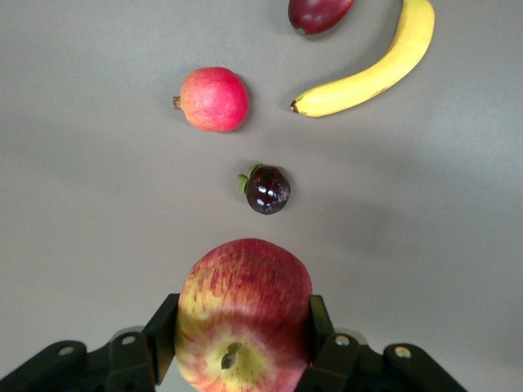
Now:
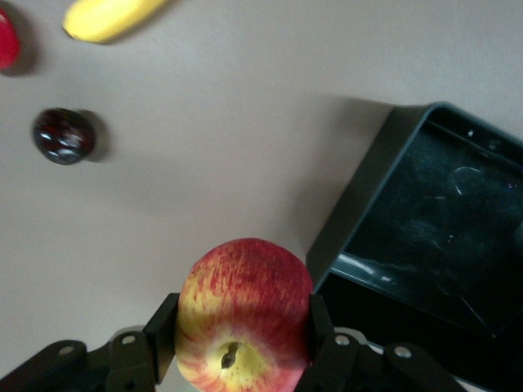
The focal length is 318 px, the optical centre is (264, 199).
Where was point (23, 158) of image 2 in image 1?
[209, 199]
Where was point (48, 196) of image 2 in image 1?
[221, 234]
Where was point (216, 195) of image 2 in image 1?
[373, 247]
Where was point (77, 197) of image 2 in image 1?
[247, 237]
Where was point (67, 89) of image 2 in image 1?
[269, 148]
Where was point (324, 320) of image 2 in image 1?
on the gripper
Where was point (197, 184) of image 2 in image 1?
[359, 236]
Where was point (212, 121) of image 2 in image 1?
[387, 187]
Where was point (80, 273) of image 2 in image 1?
hidden
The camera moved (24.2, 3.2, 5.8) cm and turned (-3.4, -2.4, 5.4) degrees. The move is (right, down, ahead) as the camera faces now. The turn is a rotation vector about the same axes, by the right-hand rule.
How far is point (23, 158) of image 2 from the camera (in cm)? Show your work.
Match in image 1: (209, 199)
Lens distortion: small
With the camera's turn undone = (209, 199) rotated by (3.4, 2.4, -5.4) degrees = (222, 185)
Shift in x = 222 - 23 = 199 px
Pixels from centre = 222 - 264 = -42 px
Depth = (focal length * move right - pixels from centre * move ahead) / shift = (318 * 24.2 - (-42) * 5.8) / 199 = (7695.6 - (-243.6)) / 199 = 7939.2 / 199 = 39.9 cm
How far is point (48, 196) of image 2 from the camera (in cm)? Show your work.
Match in image 1: (221, 234)
Lens distortion: small
With the camera's turn undone = (221, 234) rotated by (3.4, 2.4, -5.4) degrees = (237, 218)
Shift in x = 237 - 48 = 189 px
Pixels from centre = 237 - 264 = -27 px
Depth = (focal length * move right - pixels from centre * move ahead) / shift = (318 * 24.2 - (-27) * 5.8) / 189 = (7695.6 - (-156.6)) / 189 = 7852.2 / 189 = 41.5 cm
